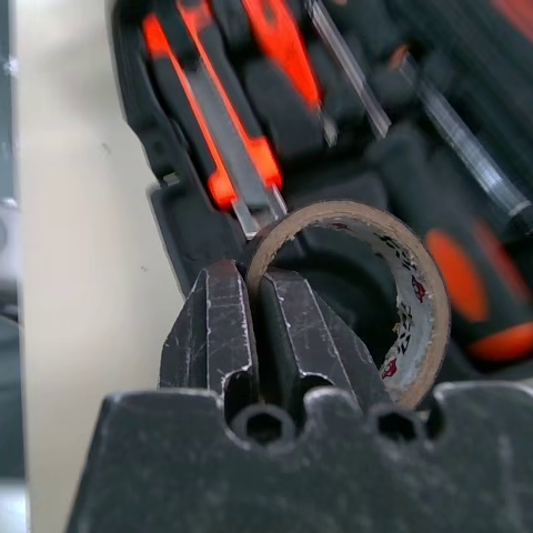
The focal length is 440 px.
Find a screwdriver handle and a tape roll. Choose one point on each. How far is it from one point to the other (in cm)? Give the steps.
Screwdriver handle: pixel (495, 322), depth ≈ 13.4 cm
Tape roll: pixel (410, 369), depth ≈ 10.1 cm
Gap in the image plane ≈ 4.2 cm
Depth gap = 13.4 - 10.1 = 3.3 cm
Straight-line distance = √(gap in the image plane² + depth gap²) = √(4.2² + 3.3²) = 5.3 cm
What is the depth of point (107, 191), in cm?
21.0
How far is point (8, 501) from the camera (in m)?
0.312
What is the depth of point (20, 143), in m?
0.233
